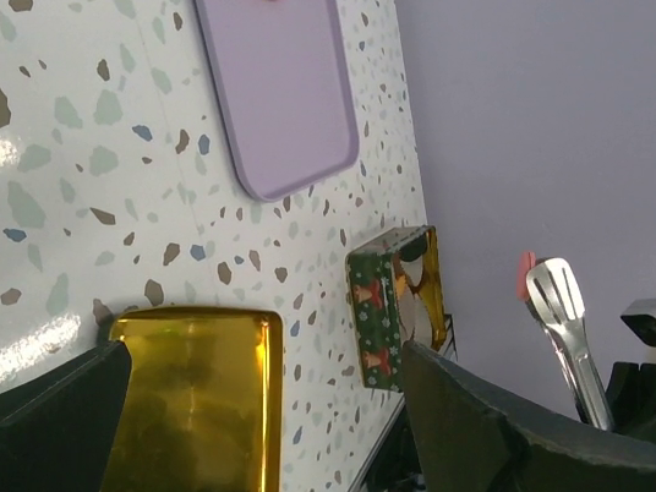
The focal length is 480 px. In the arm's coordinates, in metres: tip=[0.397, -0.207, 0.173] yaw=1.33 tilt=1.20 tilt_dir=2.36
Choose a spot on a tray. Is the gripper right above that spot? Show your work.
Tray: pixel (277, 59)
Going straight down, the gripper lands at: (14, 332)
Gap right in the image ≈ 0.214 m
Gap up in the image ≈ 0.239 m
Image right, in the arm's axes = (cos(yaw), sin(yaw)) = (cos(1.33), sin(1.33)) = (0.238, 0.971)
Image up, in the arm's axes = (-sin(yaw), cos(yaw)) = (-0.971, 0.238)
Move = gap right · image right + gap up · image up = 0.214 · (0.238, 0.971) + 0.239 · (-0.971, 0.238) = (-0.181, 0.265) m
New position = tip + move = (0.397, -0.207) + (-0.181, 0.265) = (0.216, 0.058) m
Distance to move = √((-0.181)² + 0.265²) = 0.321 m
Lined up (within 0.02 m)? 0.321 ≥ 0.02, so no
